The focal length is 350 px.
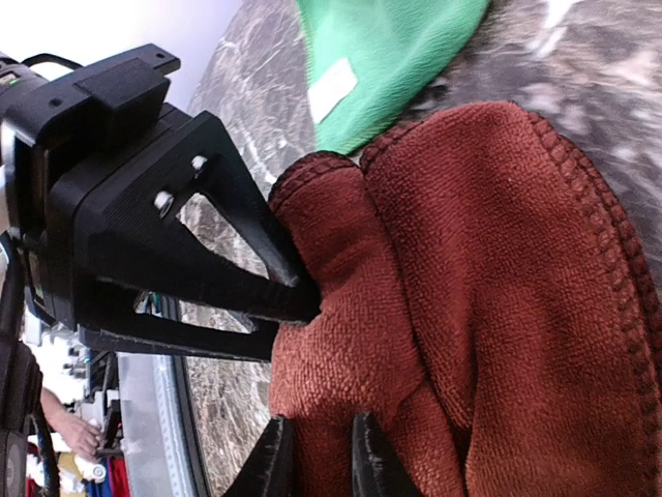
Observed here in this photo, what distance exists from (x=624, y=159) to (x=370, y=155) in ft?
0.273

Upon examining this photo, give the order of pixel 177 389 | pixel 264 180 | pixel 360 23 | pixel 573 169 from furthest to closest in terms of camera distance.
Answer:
1. pixel 177 389
2. pixel 264 180
3. pixel 360 23
4. pixel 573 169

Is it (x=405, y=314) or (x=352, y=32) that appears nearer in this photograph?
(x=405, y=314)

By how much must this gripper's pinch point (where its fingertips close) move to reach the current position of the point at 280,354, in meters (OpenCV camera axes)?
(-0.013, -0.019, 0.013)

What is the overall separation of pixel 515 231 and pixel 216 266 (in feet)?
0.267

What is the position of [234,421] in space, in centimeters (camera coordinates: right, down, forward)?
(-6.0, 12.0, 22.2)

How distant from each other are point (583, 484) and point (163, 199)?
139 mm

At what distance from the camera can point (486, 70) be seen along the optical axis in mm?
114

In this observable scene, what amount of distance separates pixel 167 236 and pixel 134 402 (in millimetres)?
583

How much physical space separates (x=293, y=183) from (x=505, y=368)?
0.296 ft

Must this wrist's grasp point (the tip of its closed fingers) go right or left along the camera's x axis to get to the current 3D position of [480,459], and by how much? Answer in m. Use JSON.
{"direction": "right", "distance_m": 0.042}

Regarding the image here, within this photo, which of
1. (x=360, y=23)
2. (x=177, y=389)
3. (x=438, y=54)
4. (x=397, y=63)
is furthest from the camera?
(x=177, y=389)

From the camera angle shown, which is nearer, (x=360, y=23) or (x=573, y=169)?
(x=573, y=169)

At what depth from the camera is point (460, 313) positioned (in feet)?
0.305

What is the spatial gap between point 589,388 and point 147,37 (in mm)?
651

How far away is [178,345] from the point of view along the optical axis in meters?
0.109

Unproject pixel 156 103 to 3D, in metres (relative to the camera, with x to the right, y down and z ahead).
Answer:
(-0.049, -0.043, 0.091)

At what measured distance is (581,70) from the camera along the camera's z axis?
83 millimetres

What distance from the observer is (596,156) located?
8.0 centimetres

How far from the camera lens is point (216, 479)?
0.234 metres

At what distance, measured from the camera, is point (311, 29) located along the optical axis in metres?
0.215

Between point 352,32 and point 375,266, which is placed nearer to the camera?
point 375,266

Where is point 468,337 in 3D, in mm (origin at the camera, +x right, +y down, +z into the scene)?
(41, 24, 91)

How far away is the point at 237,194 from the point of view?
0.369 ft

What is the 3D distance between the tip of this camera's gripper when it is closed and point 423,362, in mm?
35

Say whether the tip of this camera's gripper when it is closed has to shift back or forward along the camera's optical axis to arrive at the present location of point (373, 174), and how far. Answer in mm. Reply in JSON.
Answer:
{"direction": "forward", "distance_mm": 19}

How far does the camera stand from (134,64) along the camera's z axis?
84mm
